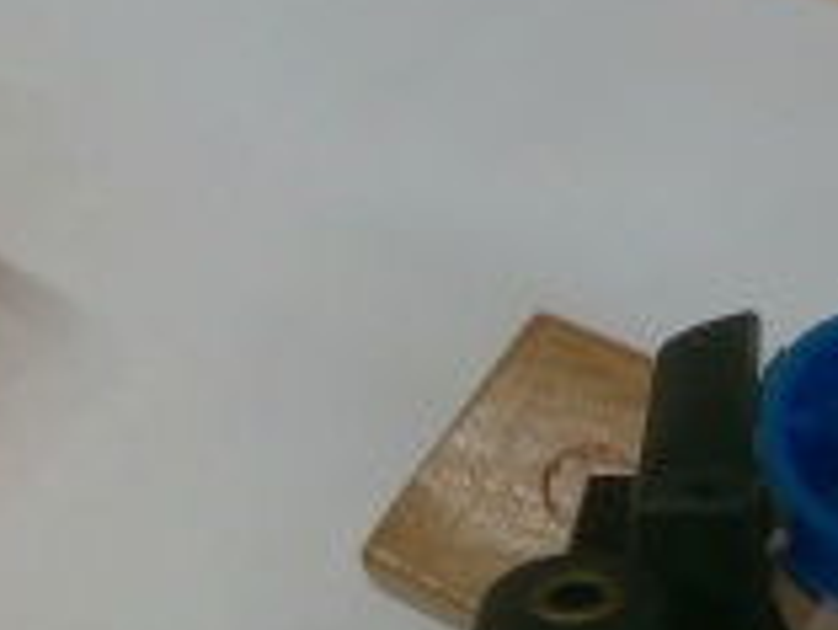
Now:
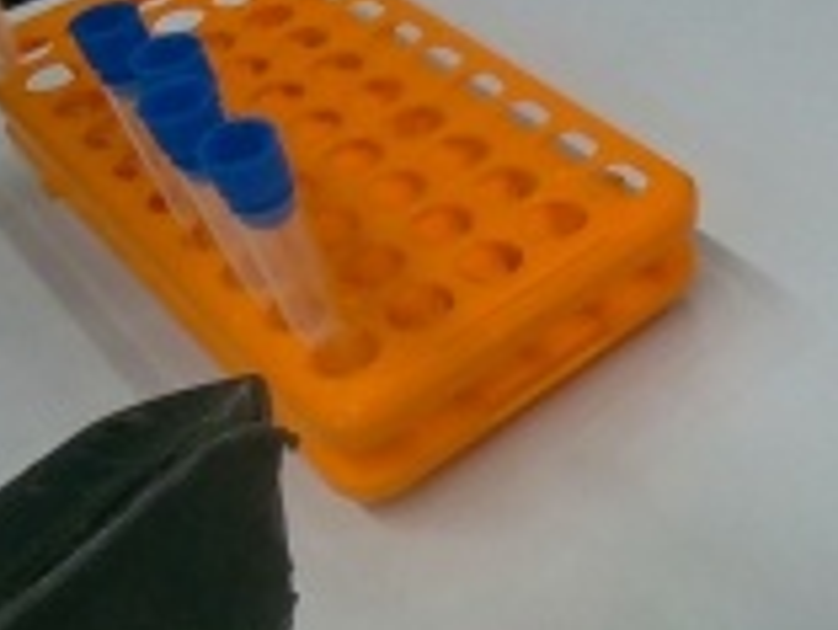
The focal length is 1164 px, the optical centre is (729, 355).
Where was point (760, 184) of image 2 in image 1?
[52, 138]
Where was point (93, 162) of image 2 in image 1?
out of view
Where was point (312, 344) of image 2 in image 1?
out of view
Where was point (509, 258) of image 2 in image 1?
out of view
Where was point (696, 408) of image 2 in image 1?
out of view
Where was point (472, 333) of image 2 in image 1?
out of view
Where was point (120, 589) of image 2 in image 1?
on the gripper
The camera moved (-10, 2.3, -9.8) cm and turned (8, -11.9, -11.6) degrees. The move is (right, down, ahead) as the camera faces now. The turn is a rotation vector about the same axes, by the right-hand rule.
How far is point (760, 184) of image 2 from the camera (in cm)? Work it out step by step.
Same point in image 1: (52, 138)
Lens distortion: small
Corrected for the turn = (52, 138) rotated by (-8, 11.9, 11.6) degrees = (388, 219)
Shift in x = 388 - 760 = -372 px
Pixels from centre = 388 - 729 = -341 px
Depth = (focal length × move right - pixels from centre × move ahead) / shift = (1164 × (-10) - (-341) × (-9.8)) / (-372) = (-11640 - 3341.8) / (-372) = -14981.8 / (-372) = 40.3 cm
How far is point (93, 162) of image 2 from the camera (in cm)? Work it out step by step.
Same point in image 1: out of view, so can't triangulate
Estimated depth ≈ 34.3 cm
